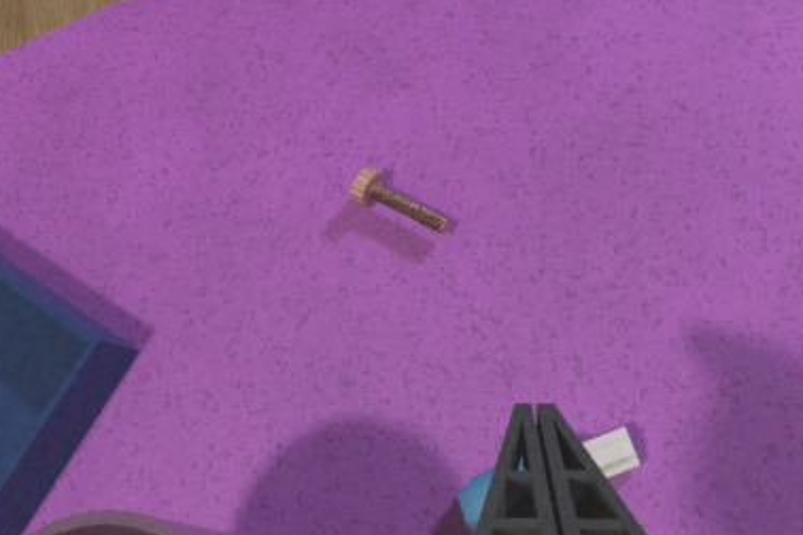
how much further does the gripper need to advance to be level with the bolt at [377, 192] 0.147 meters or so.
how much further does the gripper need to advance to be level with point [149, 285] 0.157 meters or so.
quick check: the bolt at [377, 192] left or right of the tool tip The bolt at [377, 192]? left.
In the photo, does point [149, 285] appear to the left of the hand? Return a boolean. True
